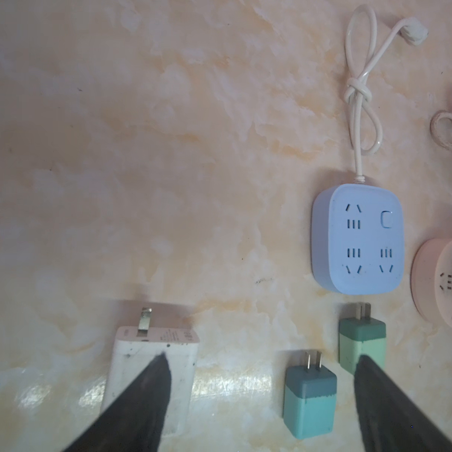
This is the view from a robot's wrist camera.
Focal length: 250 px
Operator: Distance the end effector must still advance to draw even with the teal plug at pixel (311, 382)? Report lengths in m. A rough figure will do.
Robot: 0.07 meters.
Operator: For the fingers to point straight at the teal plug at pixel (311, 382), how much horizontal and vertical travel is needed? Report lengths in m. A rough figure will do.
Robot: Roughly 0.05 meters to the right and 0.12 meters down.
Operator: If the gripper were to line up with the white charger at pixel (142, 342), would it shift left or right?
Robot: I'm going with left.
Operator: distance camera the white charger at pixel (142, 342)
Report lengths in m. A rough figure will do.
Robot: Looks like 0.16 meters.
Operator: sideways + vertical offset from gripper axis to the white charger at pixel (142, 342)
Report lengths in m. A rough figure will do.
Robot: To line the gripper up with the white charger at pixel (142, 342) in its own frame, it should move 0.07 meters to the left and 0.05 meters down.
